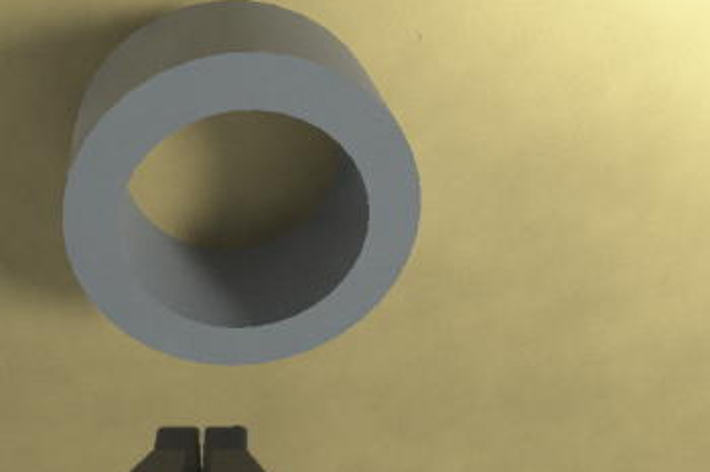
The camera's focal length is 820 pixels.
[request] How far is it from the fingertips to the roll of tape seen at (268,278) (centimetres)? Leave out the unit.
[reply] 14.5
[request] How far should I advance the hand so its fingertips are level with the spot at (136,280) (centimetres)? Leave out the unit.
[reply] 10.8
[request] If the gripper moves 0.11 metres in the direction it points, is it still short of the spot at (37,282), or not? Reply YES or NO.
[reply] YES
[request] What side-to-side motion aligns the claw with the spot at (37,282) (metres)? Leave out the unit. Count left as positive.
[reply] 0.072
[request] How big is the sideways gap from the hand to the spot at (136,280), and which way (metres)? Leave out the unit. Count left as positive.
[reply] 0.027
